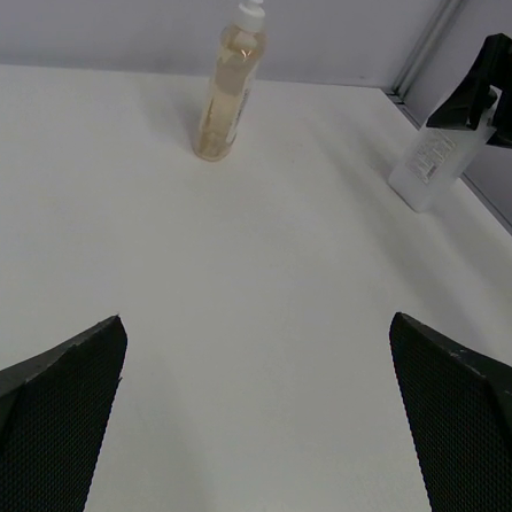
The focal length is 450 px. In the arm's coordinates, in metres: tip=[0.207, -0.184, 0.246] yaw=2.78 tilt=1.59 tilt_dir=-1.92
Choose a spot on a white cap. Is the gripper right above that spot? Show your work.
White cap: pixel (249, 17)
Where the gripper would land: (160, 503)
Offset right in the image ≈ 0.007 m
Offset up in the image ≈ 0.434 m
Image right, in the arm's axes = (cos(yaw), sin(yaw)) = (cos(2.78), sin(2.78)) = (-0.935, 0.354)
Image up, in the arm's axes = (-sin(yaw), cos(yaw)) = (-0.354, -0.935)
Move = offset right * image right + offset up * image up = 0.007 * (-0.935, 0.354) + 0.434 * (-0.354, -0.935) = (-0.160, -0.403) m
Target = tip + move = (0.207, -0.184) + (-0.160, -0.403) = (0.047, -0.587) m
Distance to move = sqrt((-0.160)^2 + (-0.403)^2) = 0.434 m
Lined up (within 0.02 m)? 0.434 >= 0.02, so no
